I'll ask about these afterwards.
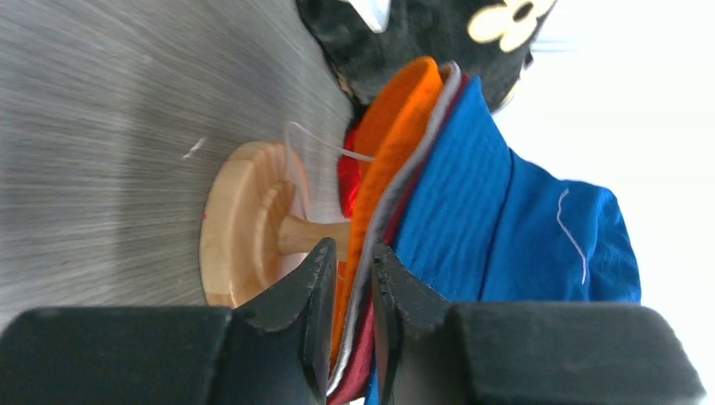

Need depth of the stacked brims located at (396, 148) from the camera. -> I'd say 188 mm.
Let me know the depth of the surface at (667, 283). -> 791 mm from the camera.
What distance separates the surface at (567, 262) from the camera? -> About 195 mm from the camera.
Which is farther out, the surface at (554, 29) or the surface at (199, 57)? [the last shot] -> I think the surface at (554, 29).
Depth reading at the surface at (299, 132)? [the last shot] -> It's about 389 mm away.
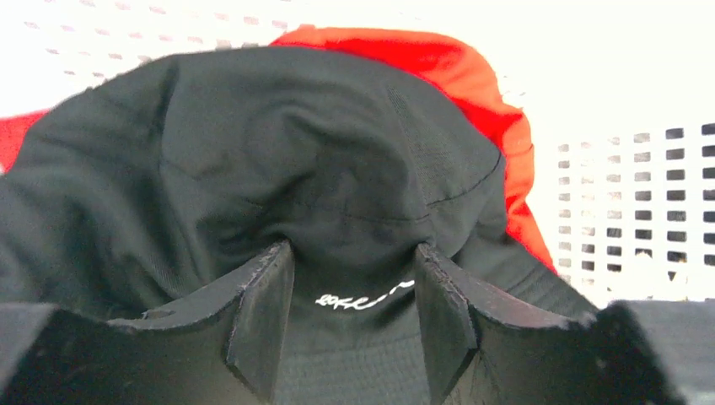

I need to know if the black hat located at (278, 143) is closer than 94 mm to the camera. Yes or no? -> No.
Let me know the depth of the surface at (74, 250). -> That's 123 mm.
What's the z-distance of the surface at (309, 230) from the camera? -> About 138 mm from the camera.
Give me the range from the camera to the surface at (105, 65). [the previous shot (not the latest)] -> 158 mm from the camera.
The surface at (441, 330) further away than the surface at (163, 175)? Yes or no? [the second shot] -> No.
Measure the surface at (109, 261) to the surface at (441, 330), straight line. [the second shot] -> Roughly 115 mm.
